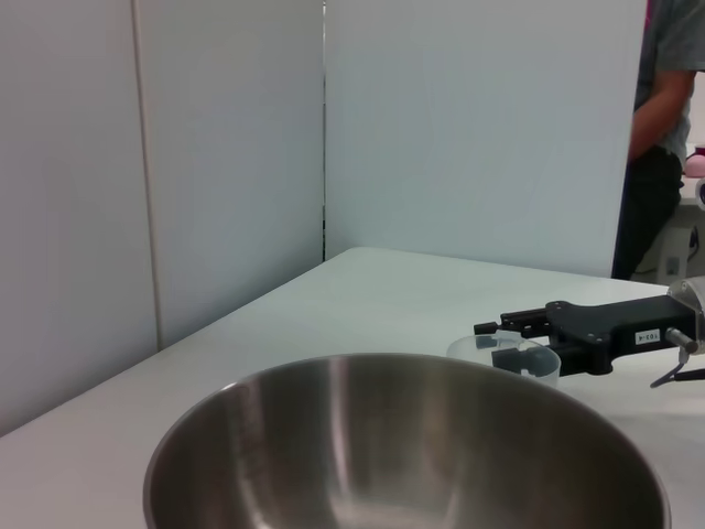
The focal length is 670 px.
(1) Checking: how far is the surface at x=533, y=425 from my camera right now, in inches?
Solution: 13.9 in
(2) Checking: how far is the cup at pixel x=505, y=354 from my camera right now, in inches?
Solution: 18.3 in
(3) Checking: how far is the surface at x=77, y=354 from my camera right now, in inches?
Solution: 21.4 in
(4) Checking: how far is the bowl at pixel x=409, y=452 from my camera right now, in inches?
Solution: 15.0 in
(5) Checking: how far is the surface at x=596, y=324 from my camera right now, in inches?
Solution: 18.9 in
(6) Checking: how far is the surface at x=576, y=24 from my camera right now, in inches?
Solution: 30.6 in
